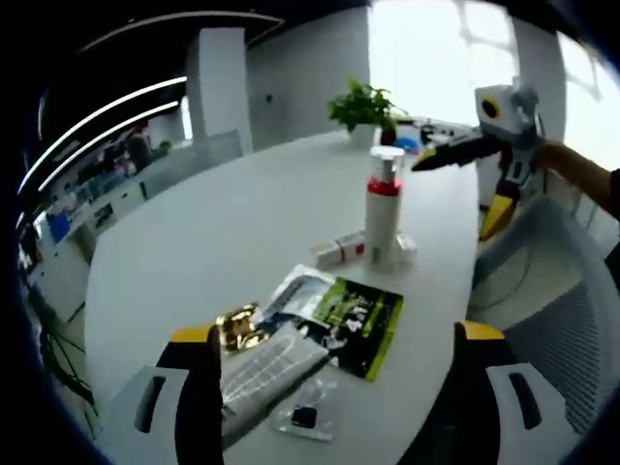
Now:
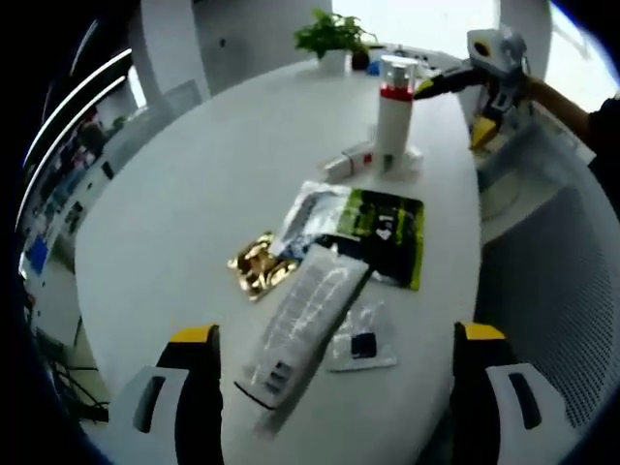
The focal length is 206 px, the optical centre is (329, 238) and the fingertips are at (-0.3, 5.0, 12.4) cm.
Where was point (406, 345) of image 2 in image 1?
[347, 427]
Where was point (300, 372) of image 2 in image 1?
[244, 420]
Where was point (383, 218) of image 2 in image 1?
[357, 310]
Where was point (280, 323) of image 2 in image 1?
[237, 379]
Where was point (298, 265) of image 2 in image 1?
[269, 338]
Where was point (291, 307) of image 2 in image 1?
[250, 370]
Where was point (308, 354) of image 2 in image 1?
[254, 409]
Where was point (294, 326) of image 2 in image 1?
[248, 386]
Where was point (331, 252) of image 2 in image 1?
[300, 333]
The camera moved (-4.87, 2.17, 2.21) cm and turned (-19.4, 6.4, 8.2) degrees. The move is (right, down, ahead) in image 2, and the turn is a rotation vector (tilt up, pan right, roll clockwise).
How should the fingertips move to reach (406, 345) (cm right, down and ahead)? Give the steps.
Same point in image 1: (347, 427)
Lens distortion: large, but it has little effect on this depth
Without the rotation = (347, 427) rotated by (19.4, -6.4, -8.2) degrees = (340, 323)
Parallax in x = 340 - 406 = -66 px
Pixels from centre = 340 - 329 = 11 px
Depth = (focal length * move right - pixels from centre * move ahead) / parallax = (206 * (-4.87) - 11 * 2.21) / (-66) = (-1003.22 - 24.31) / (-66) = -1027.53 / (-66) = 15.6 cm
Right of the camera ≈ 6.7 cm
Down from the camera ≈ 9.5 cm
From the fingertips = (right, down, depth) - fingertips = (6.7, 9.5, 15.6) - (-0.3, 5.0, 12.4) = (7.0, 4.5, 3.2) cm
Between the fingers? no
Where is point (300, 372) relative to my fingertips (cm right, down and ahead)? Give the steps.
Same point in image 1: (244, 420)
Lens distortion: too large to triangulate
Estimated depth ≈ 13.6 cm
Right of the camera ≈ -2.3 cm
Down from the camera ≈ 10.5 cm
From the fingertips = (right, down, depth) - fingertips = (-2.3, 10.5, 13.6) - (-0.3, 5.0, 12.4) = (-2.0, 5.5, 1.2) cm
Between the fingers? no
